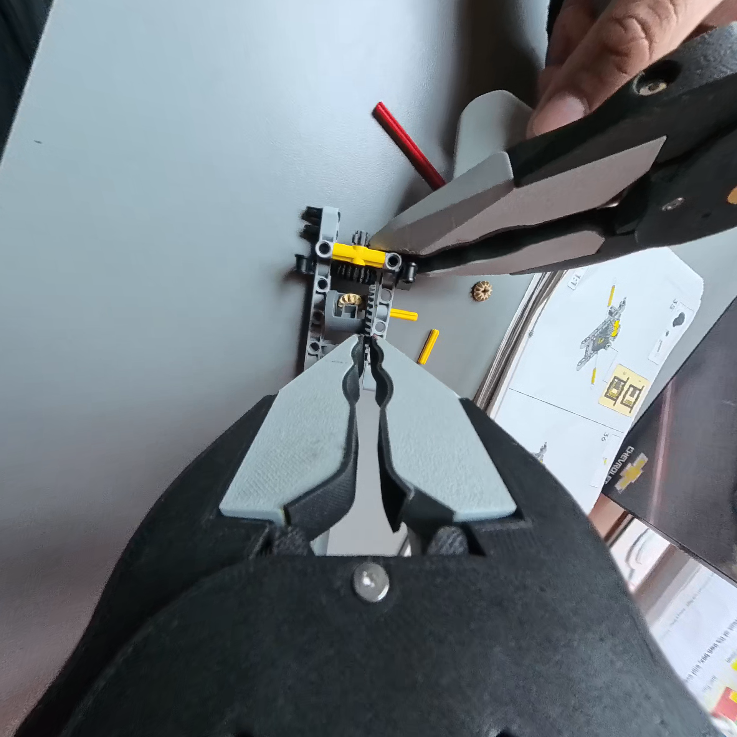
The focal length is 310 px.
### distance camera point [195, 306]
[A] 27.1 centimetres
[B] 49.5 centimetres
[C] 90.7 centimetres
[D] 14.8 centimetres
D

### Need to know the nearer one: point [39, 404] or point [612, 456].
[A] point [612, 456]
[B] point [39, 404]
B

### Camera distance of point [217, 214]?
[A] 13.9 centimetres
[B] 9.0 centimetres
[C] 5.8 centimetres
[D] 3.7 centimetres
A

### Out of point [311, 27] and point [462, 518], which one is the farther away?
[A] point [311, 27]
[B] point [462, 518]
A

### the depth at point [362, 238]?
[A] 7.8 centimetres
[B] 14.7 centimetres
B

### Let me check the distance from point [39, 404] to point [311, 27].
[A] 10.1 centimetres
[B] 20.1 centimetres
B

### If you stretched a string from point [612, 456] straight to point [217, 214], how long would it be?
[A] 79.9 centimetres
[B] 38.6 centimetres
B

